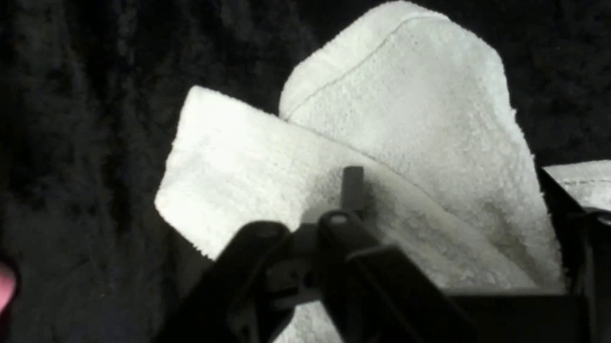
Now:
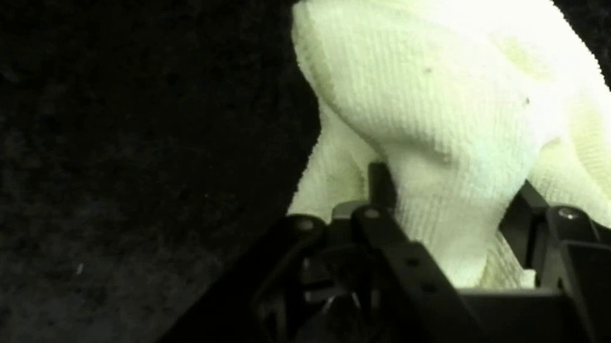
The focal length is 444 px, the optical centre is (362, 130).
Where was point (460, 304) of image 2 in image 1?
on the gripper
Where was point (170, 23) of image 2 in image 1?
out of view
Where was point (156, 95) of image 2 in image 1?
out of view
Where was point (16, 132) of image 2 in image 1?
out of view
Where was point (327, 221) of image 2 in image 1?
on the gripper
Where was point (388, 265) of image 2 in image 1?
on the gripper
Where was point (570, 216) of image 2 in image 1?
on the gripper
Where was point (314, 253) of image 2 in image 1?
on the gripper
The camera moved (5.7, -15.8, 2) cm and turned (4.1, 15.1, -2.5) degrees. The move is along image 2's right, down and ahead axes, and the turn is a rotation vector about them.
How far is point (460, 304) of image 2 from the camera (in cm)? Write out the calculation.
Match in image 1: it moves with the camera, so can't triangulate
Estimated depth ≈ 8.1 cm
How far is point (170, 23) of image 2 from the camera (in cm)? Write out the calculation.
Match in image 1: out of view, so can't triangulate
Estimated depth ≈ 17.9 cm
